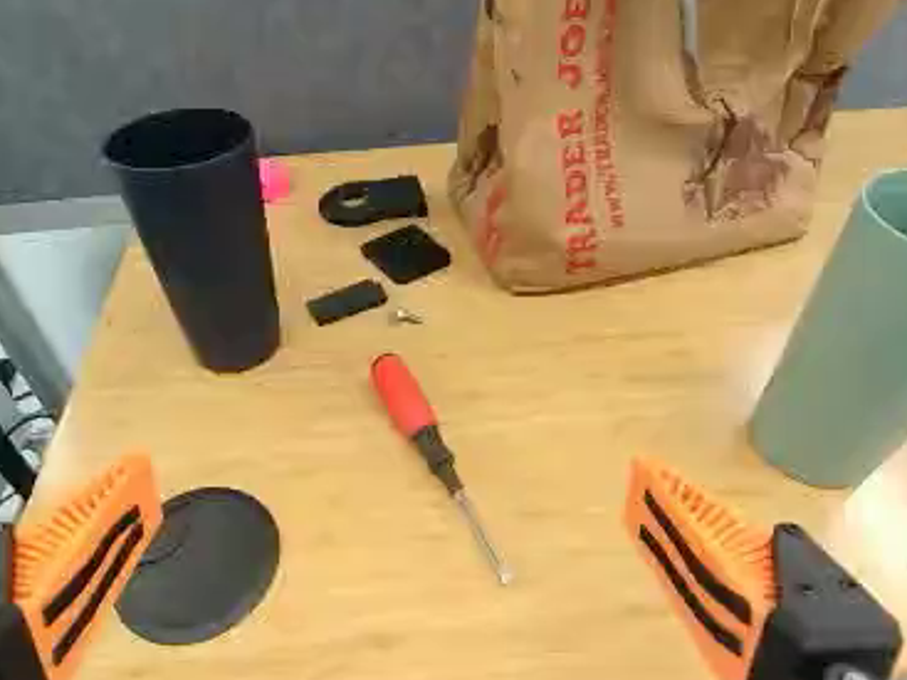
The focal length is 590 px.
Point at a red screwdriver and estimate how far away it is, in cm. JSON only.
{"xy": [418, 424], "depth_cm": 37.7}
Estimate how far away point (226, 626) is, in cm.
30.5
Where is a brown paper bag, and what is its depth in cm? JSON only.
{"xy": [616, 58], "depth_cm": 42.6}
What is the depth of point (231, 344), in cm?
42.5
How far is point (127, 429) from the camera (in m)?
0.41
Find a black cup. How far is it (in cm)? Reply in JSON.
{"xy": [201, 243], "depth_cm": 36.3}
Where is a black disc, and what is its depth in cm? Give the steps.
Pixel: (201, 569)
Edge pixels: (170, 643), (243, 492)
Apparent size = √((243 - 170)² + (643 - 492)²) = 168 px
Physical size ≈ 8.9 cm
Distance = focal length × physical size / apparent size = 590 × 8.9 / 168 = 31.3 cm
